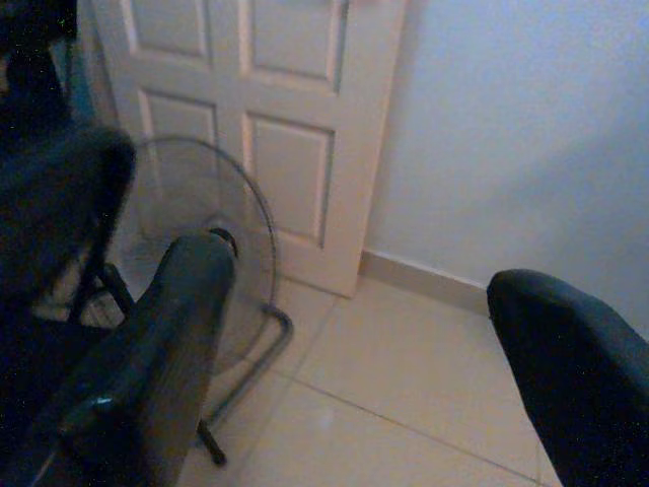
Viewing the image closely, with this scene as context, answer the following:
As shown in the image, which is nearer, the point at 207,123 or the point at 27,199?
the point at 27,199

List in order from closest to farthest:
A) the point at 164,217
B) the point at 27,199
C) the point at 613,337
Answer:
the point at 613,337 < the point at 27,199 < the point at 164,217

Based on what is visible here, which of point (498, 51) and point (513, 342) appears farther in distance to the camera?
point (498, 51)

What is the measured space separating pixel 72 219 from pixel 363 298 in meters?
0.860

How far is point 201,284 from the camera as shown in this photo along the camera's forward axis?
3.04 inches

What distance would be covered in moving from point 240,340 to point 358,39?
611 mm

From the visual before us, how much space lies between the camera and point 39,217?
0.299 metres

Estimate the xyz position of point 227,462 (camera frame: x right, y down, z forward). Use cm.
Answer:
(-19.2, 41.9, 78.7)

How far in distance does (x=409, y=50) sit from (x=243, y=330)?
658 mm

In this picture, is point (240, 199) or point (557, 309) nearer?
point (557, 309)

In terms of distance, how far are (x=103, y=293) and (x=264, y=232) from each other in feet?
1.351

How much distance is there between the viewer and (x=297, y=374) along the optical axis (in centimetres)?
93.9

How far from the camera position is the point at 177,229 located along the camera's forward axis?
0.689m

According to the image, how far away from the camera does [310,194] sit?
991 mm

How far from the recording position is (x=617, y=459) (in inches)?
2.51

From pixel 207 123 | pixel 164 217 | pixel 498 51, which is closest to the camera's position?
pixel 164 217

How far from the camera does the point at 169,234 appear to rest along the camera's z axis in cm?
67.7

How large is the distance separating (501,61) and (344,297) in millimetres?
669

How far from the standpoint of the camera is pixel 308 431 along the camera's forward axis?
844 mm

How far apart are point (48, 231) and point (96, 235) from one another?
0.136 m

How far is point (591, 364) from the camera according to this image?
0.068 meters

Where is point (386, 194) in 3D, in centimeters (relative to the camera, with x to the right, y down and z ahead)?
(14.7, -12.0, 105.0)

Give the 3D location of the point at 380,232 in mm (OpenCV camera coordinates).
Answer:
(141, -24, 1124)
